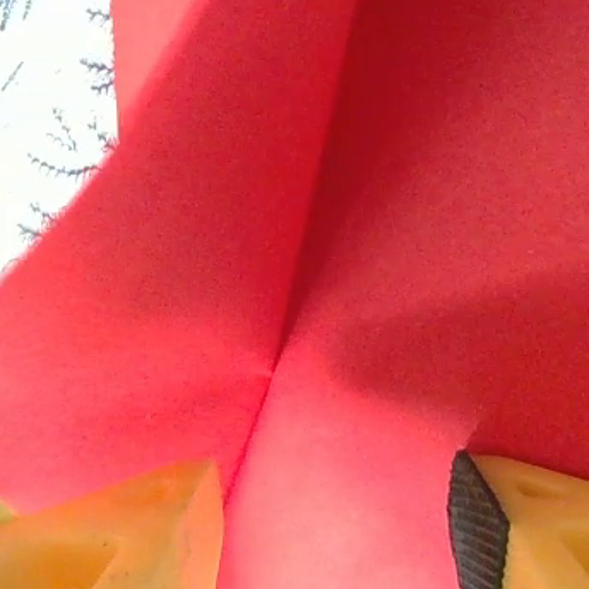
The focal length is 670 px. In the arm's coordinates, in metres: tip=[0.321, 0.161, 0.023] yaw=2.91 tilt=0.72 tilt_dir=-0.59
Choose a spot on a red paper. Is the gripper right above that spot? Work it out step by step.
Red paper: pixel (509, 83)
Going straight down, the gripper lands at: (380, 459)
Offset right in the image ≈ 0.018 m
Offset up in the image ≈ 0.055 m
Image right, in the arm's axes = (cos(yaw), sin(yaw)) = (cos(2.91), sin(2.91)) = (-0.973, 0.230)
Image up, in the arm's axes = (-sin(yaw), cos(yaw)) = (-0.230, -0.973)
Move = offset right * image right + offset up * image up = 0.018 * (-0.973, 0.230) + 0.055 * (-0.230, -0.973) = (-0.030, -0.049) m
Goal = tip + move = (0.321, 0.161) + (-0.030, -0.049) = (0.291, 0.112) m
Distance to move = sqrt((-0.030)^2 + (-0.049)^2) = 0.057 m
Lined up (within 0.02 m)? 0.057 >= 0.02, so no
